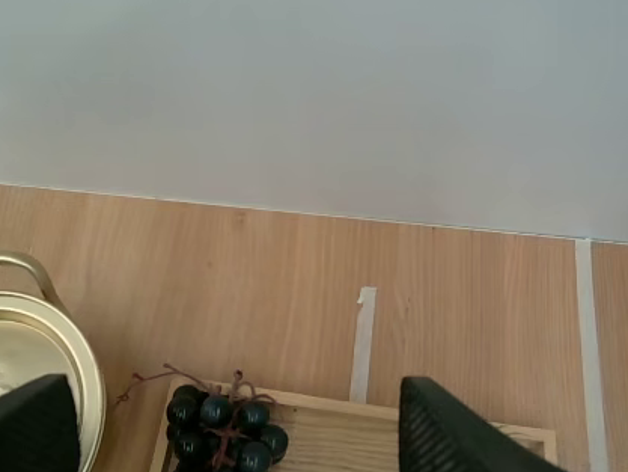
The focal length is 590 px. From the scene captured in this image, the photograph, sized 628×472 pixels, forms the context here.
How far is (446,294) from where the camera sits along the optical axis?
45.2cm

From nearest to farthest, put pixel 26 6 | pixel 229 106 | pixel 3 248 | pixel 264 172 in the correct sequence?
1. pixel 26 6
2. pixel 229 106
3. pixel 264 172
4. pixel 3 248

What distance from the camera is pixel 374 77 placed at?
326 millimetres

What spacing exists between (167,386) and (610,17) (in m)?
0.362

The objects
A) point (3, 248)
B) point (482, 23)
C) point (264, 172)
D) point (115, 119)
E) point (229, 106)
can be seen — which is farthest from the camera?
point (3, 248)

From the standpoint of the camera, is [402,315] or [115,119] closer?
[115,119]

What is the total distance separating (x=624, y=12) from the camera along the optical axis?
0.867 feet

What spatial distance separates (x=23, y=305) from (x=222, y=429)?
6.15 inches

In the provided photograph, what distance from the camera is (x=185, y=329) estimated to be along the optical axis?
449 mm

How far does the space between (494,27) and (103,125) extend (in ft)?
0.875

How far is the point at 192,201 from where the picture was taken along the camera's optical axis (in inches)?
19.61

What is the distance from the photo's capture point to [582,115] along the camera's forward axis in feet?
1.090

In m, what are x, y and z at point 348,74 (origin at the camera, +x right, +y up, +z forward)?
(0.019, 0.090, 0.326)

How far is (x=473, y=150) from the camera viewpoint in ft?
1.236

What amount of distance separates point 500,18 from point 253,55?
0.129 meters

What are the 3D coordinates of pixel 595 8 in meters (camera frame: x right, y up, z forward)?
(0.127, 0.102, 0.263)

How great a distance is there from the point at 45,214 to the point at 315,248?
0.236m

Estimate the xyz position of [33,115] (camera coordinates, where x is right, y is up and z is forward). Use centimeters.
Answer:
(-19.7, 8.5, 40.6)

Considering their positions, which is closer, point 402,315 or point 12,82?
point 12,82

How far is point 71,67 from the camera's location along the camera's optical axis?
13.86 inches

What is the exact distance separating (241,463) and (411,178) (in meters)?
0.223

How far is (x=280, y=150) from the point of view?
1.337 ft

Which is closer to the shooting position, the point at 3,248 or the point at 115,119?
the point at 115,119
